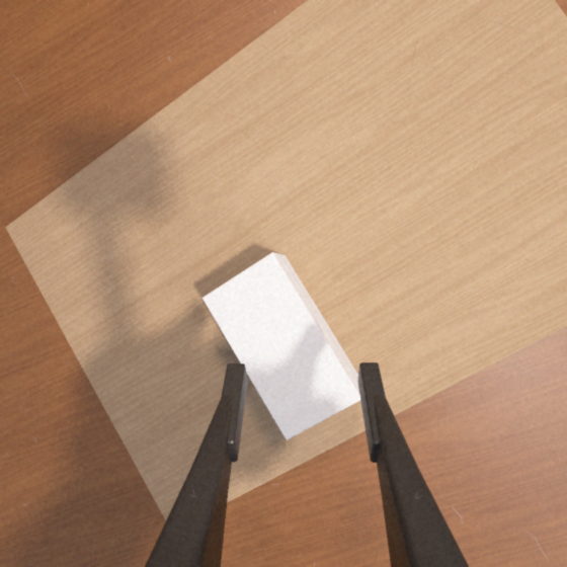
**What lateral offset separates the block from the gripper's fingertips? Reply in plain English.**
Around 8 millimeters to the left.

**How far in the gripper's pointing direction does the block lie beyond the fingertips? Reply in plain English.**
It's 44 millimeters.

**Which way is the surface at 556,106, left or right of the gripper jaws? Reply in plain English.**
I'm going with right.

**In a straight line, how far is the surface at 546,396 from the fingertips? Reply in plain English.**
It measures 156 millimeters.

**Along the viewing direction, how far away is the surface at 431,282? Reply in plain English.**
Somewhere near 229 millimeters.

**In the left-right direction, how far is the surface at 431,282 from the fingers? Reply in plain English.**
76 millimeters to the right to line up with the surface at 431,282.

